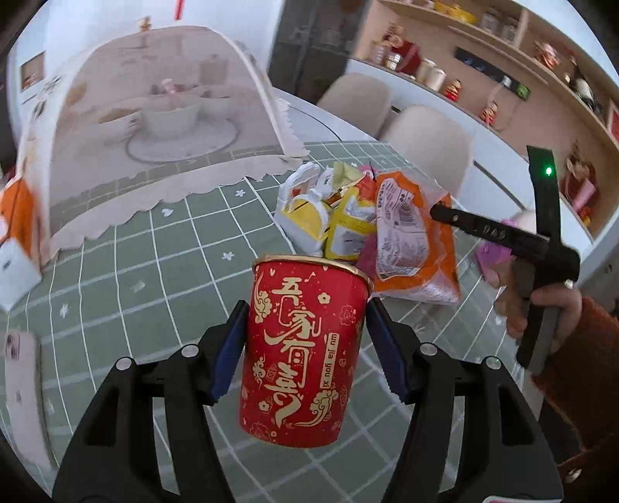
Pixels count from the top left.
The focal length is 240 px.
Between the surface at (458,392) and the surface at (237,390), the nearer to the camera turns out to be the surface at (458,392).
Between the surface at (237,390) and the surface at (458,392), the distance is 16.1 centimetres.
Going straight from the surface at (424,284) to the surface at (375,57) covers 149.9 centimetres.
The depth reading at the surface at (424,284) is 21.0 centimetres.
